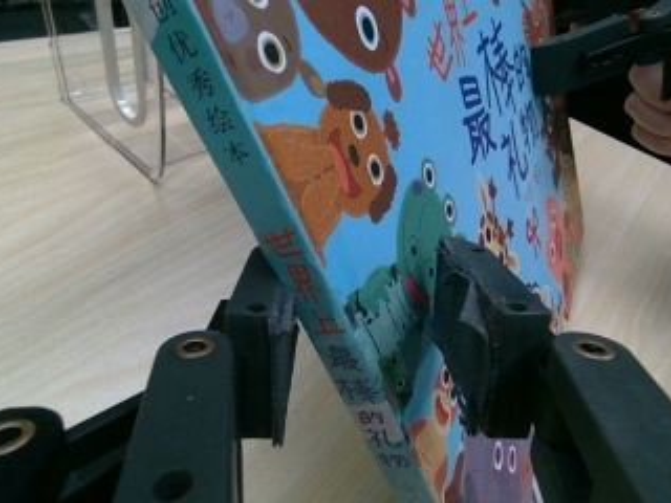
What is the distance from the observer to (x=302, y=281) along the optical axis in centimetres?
8.2

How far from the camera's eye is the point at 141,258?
24.9cm

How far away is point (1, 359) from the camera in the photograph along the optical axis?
192 mm

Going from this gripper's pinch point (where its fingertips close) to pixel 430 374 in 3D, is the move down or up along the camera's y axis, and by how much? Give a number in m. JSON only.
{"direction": "down", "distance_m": 0.022}

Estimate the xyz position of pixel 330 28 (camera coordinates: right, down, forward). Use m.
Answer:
(-0.001, -0.043, 0.087)

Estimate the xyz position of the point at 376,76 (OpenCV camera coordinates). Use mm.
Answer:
(9, -38, 99)

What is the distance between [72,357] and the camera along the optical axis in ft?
0.656

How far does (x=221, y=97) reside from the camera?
6.9 centimetres

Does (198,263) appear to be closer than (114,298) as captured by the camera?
No

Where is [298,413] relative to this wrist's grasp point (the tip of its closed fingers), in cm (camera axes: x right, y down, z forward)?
(-2.5, 6.6, 9.1)

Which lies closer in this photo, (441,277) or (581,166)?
(441,277)

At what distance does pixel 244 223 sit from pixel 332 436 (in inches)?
5.62

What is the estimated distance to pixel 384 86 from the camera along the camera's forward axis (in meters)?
0.103

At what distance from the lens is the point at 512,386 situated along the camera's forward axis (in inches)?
3.02

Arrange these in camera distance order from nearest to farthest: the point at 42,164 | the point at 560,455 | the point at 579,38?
the point at 560,455 → the point at 579,38 → the point at 42,164

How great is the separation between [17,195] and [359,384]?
10.48 inches

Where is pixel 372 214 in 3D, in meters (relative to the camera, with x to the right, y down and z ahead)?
(0.007, -0.007, 0.093)

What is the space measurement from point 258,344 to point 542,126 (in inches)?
8.46

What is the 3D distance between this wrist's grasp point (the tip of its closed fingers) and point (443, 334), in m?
0.024

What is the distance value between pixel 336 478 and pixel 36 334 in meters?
0.149

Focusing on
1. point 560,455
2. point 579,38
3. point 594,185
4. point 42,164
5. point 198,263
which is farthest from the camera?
point 594,185

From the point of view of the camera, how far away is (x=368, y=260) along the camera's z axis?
0.091 meters

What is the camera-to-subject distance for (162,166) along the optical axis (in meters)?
0.284

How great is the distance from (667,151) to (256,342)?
0.298m

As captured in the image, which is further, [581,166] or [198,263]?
[581,166]

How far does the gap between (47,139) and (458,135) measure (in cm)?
28.7

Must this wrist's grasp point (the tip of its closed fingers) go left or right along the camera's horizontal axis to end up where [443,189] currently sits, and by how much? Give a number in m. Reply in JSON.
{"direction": "right", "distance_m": 0.024}
